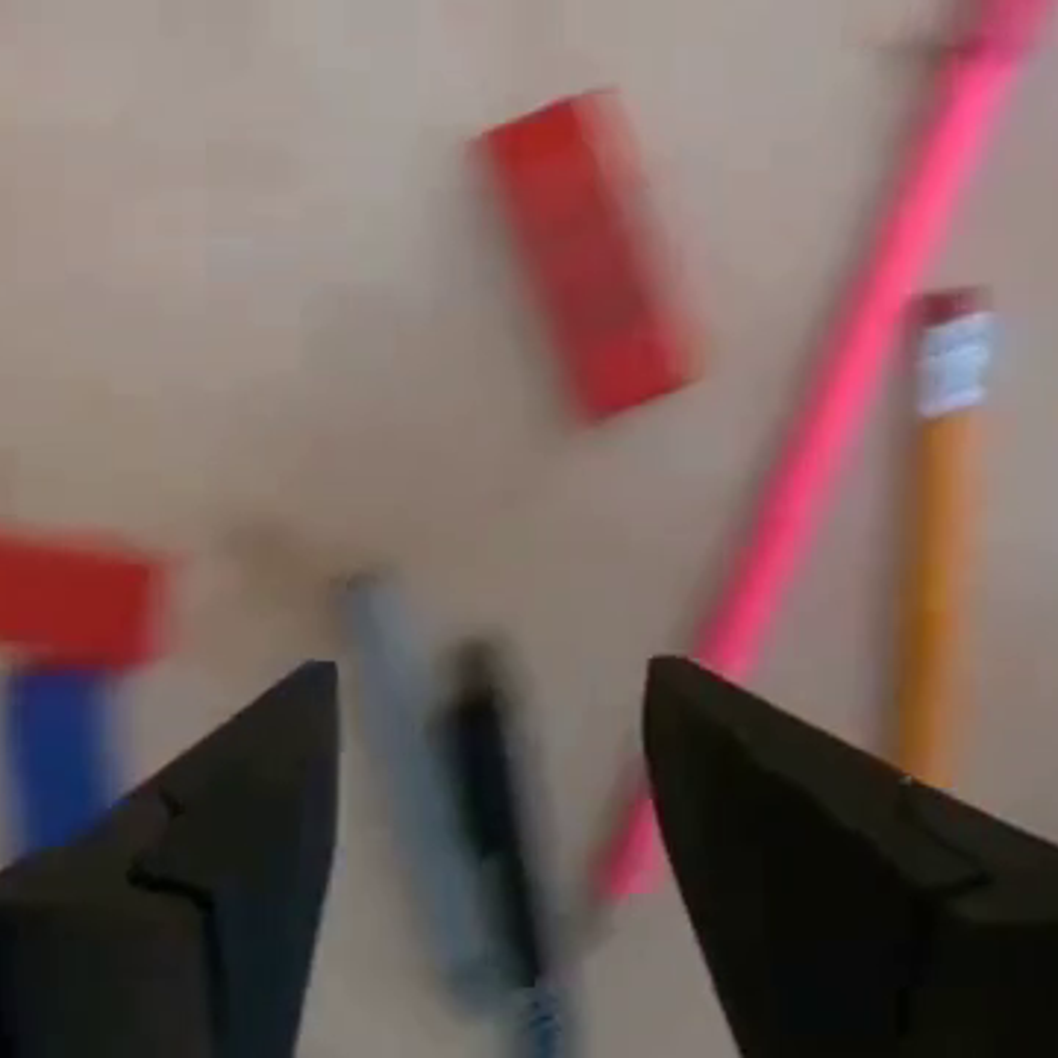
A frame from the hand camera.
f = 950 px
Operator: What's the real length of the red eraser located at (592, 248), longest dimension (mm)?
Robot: 51mm.
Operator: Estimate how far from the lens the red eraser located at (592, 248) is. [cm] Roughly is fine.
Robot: 16cm.
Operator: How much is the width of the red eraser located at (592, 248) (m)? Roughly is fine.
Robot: 0.02m.
